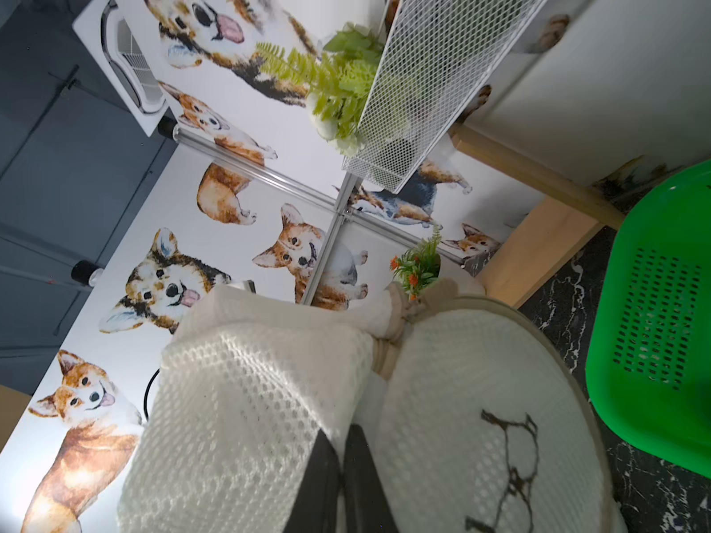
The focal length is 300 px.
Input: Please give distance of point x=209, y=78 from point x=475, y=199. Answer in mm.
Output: 646
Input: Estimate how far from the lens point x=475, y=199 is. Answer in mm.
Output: 695
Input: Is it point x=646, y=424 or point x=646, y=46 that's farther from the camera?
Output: point x=646, y=46
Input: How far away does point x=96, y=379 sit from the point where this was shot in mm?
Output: 717
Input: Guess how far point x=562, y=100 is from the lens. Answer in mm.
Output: 435
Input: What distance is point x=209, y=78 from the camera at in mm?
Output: 648
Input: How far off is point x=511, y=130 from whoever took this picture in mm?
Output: 503
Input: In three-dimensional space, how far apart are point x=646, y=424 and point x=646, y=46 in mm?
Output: 378
